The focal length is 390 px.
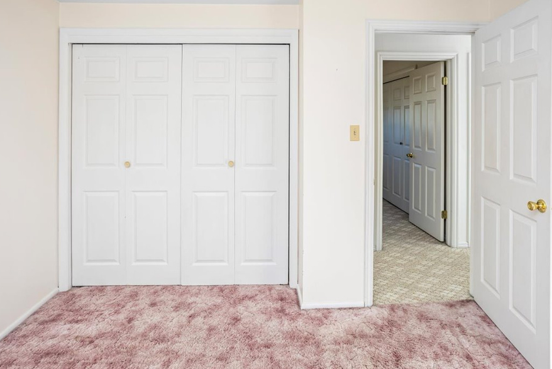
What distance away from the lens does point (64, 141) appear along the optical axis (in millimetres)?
3004

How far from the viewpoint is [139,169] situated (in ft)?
10.2

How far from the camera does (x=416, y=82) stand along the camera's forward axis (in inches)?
188

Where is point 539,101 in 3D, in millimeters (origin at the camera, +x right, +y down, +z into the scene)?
(1298, -410, 1923)

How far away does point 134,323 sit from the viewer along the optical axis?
253cm

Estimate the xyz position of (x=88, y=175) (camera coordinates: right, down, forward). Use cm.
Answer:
(-146, -7, 310)

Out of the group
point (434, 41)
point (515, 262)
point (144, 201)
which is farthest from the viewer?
point (434, 41)

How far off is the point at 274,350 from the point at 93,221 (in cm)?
182

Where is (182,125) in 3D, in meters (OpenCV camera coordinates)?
(-0.74, -0.46, 3.09)

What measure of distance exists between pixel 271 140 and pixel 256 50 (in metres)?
0.70

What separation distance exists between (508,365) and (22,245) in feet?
9.71

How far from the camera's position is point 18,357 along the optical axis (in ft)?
7.10

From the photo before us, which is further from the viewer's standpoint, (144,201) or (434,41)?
(434,41)

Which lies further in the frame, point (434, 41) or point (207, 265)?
point (434, 41)

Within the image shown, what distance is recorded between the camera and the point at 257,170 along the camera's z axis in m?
3.12

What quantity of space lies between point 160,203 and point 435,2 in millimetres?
2500

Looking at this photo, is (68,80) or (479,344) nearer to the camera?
(479,344)

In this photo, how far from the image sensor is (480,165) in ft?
8.54

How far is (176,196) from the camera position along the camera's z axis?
3132 mm

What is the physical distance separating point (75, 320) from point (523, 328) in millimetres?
2670

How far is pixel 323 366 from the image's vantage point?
2.07 meters

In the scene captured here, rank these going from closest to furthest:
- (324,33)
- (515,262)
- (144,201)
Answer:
(515,262) → (324,33) → (144,201)

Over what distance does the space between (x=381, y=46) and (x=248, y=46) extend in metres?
1.55
